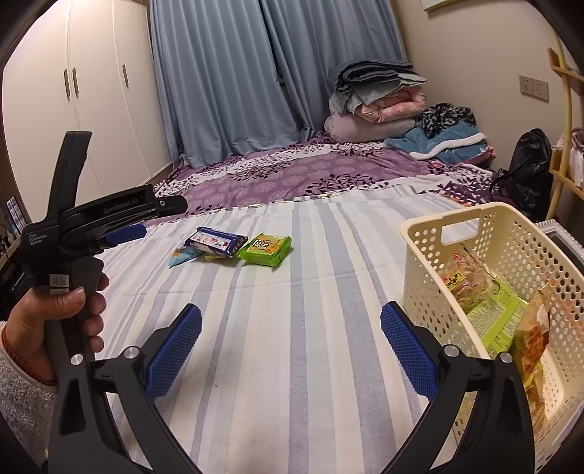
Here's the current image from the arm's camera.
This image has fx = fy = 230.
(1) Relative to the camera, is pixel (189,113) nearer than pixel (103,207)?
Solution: no
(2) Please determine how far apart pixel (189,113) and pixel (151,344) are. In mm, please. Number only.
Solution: 1679
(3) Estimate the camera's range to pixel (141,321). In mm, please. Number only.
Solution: 298
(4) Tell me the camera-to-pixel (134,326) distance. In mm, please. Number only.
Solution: 290
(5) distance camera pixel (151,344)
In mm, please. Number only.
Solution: 71
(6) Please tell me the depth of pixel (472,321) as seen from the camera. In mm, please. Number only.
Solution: 157
